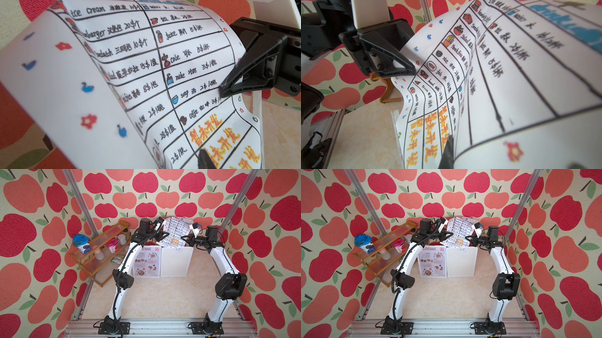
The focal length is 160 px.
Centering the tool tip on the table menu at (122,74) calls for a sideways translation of 34 millimeters to the left.
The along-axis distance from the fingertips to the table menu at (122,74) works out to 27 millimeters.
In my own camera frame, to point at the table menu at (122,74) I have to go up.
